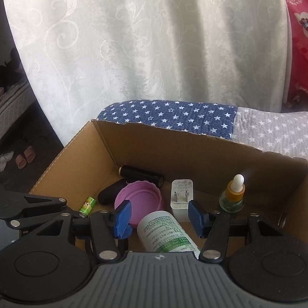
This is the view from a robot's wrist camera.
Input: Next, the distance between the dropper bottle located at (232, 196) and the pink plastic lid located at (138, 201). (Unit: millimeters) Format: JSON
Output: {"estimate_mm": 147}
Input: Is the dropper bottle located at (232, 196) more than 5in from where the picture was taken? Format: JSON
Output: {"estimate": true}
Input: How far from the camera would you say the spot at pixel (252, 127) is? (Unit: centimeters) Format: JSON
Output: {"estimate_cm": 33}
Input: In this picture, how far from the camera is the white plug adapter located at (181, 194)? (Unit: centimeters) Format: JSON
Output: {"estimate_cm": 22}
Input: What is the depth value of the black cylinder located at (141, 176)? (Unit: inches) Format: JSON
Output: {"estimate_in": 11}
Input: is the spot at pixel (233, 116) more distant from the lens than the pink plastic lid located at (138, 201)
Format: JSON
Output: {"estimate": true}
